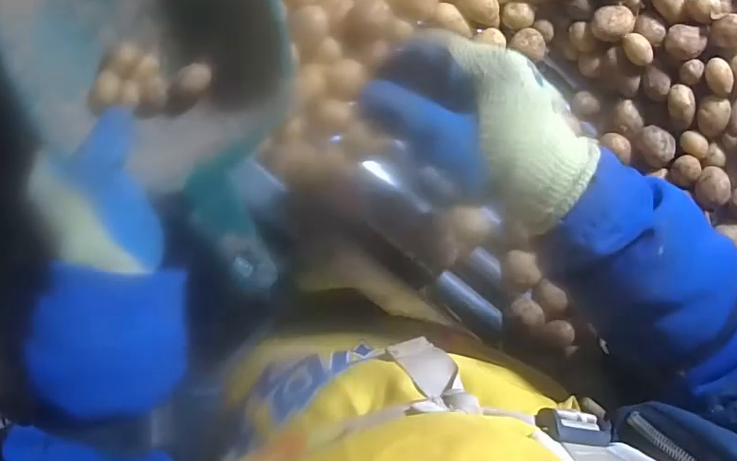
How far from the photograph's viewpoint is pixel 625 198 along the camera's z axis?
0.929 ft

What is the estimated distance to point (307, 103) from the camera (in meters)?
0.424

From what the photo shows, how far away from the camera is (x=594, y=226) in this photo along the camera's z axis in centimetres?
28.2

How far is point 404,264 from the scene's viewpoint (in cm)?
45.2

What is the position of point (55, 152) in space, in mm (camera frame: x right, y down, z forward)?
(-204, -47, 329)

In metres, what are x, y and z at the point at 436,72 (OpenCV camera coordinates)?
(0.038, -0.086, 0.303)

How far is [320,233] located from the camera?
44.0 centimetres

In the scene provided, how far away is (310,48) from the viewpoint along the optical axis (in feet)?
1.359

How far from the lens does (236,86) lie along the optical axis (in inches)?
14.71

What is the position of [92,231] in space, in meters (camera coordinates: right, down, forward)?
(-0.165, 0.004, 0.313)

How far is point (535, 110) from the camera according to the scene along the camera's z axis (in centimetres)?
28.6

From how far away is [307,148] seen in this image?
42.8 centimetres
